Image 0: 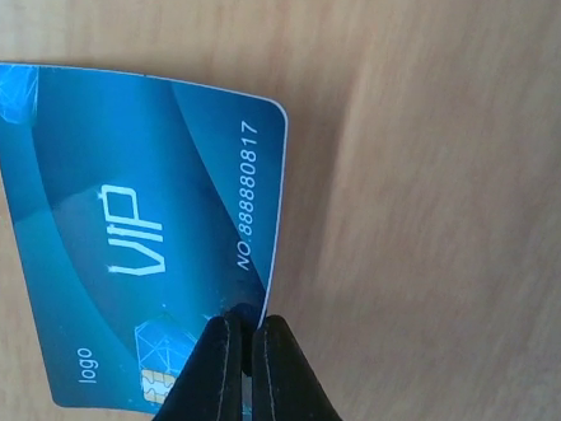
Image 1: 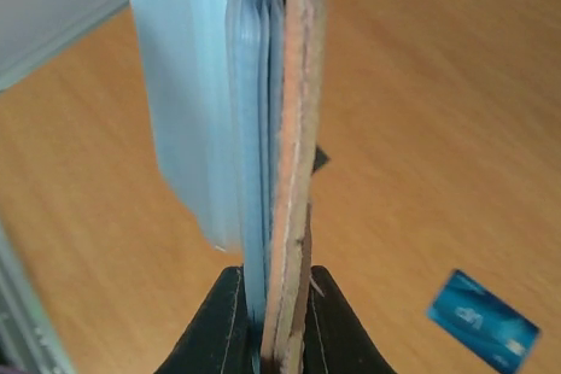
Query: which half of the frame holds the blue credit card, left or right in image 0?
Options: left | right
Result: left
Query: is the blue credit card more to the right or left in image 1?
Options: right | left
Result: right
